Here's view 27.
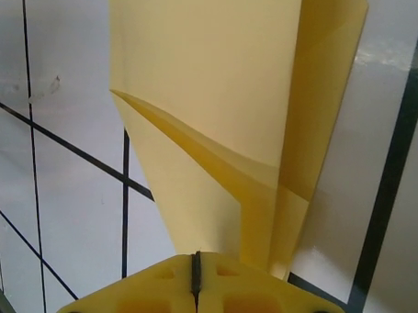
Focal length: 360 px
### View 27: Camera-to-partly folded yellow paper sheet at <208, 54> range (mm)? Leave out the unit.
110

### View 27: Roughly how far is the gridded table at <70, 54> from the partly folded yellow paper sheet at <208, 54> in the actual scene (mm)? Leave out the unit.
90

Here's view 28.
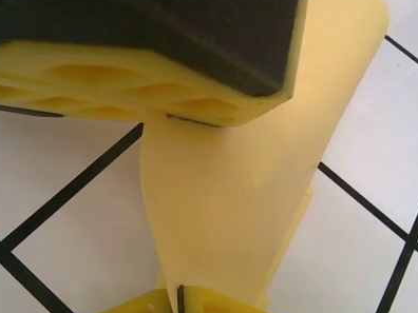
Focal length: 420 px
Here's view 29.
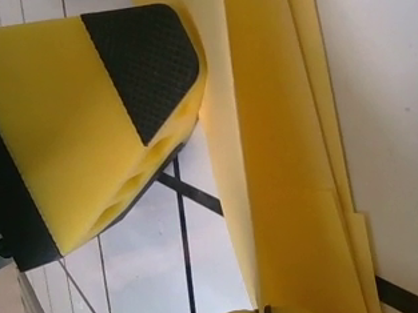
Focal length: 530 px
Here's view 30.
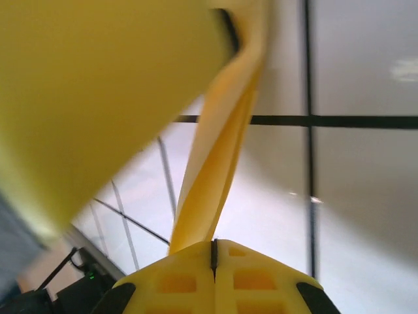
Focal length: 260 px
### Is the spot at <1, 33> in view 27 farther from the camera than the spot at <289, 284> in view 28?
Yes.

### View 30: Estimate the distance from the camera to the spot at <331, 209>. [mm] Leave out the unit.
97

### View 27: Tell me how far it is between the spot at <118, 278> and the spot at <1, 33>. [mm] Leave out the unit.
172

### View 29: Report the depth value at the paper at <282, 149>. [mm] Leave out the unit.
89

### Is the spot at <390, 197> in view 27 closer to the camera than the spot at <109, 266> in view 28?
Yes.

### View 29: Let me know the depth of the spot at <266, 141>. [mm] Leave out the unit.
92

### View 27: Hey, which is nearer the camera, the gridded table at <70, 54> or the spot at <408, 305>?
spot at <408, 305>

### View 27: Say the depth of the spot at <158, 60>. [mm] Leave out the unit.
126

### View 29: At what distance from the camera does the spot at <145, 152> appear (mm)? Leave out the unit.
111

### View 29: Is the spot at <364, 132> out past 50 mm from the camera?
Yes.

